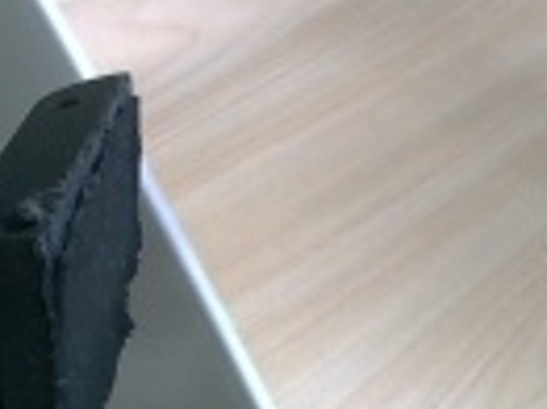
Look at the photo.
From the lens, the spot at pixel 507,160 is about 37 centimetres away.
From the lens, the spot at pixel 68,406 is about 8 centimetres away.
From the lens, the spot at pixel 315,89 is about 33 centimetres away.
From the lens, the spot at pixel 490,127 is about 37 centimetres away.
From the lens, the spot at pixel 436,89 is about 36 centimetres away.
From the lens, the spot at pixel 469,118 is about 36 centimetres away.
